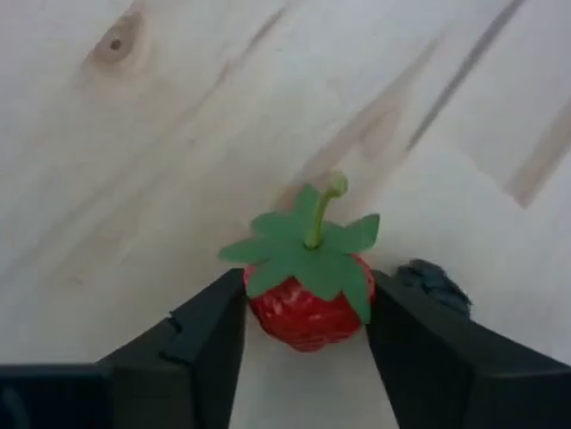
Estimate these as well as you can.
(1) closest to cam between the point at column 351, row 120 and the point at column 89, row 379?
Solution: point at column 89, row 379
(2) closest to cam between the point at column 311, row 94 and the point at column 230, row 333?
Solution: point at column 230, row 333
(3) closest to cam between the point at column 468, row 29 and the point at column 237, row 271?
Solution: point at column 237, row 271
